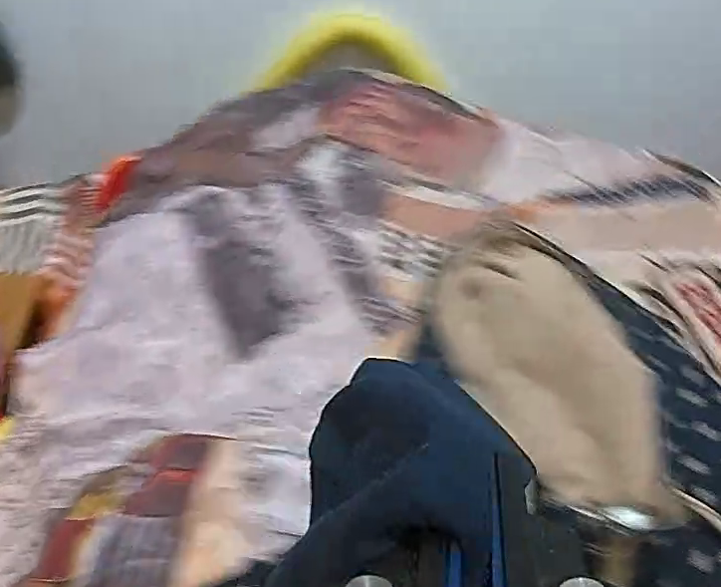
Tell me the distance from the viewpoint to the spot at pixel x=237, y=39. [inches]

It's about 51.7 inches away.

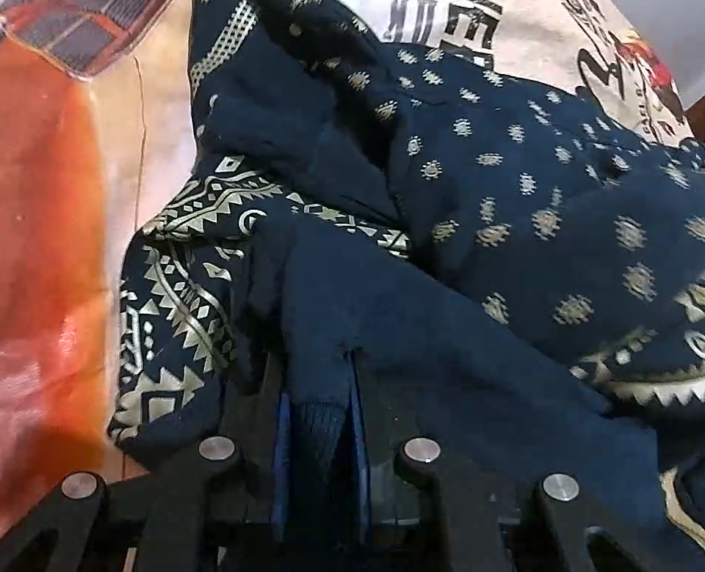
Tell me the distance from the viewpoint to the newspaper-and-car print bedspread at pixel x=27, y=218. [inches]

It's about 5.4 inches away.

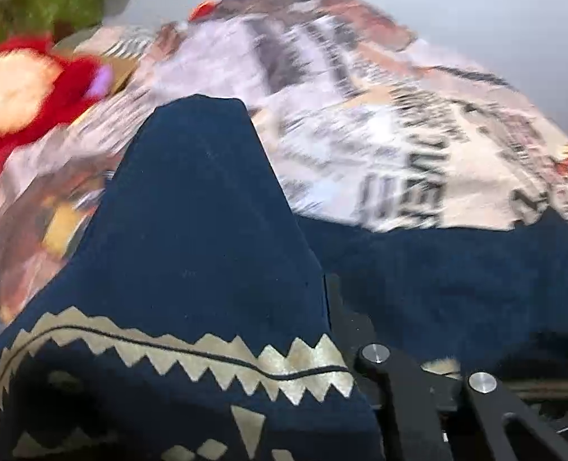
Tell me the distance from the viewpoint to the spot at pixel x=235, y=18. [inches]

It's about 19.6 inches away.

